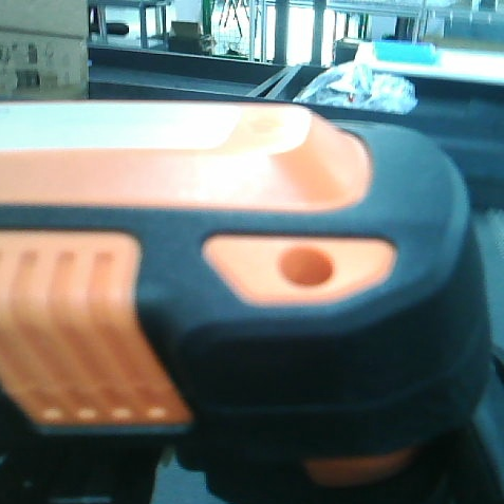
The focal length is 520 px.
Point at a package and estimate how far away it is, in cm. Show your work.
Position in the image: (349, 85)
Edges: (313, 81), (415, 92)
Apparent size = √((415 − 313)² + (92 − 81)²) = 103 px
Real size ≈ 28.4 cm
Depth = focal length × real size ÷ apparent size = 520 × 28.4 ÷ 103 = 143.4 cm
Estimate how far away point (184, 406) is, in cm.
6.4
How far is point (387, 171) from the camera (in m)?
0.073
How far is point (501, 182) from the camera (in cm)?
65.8
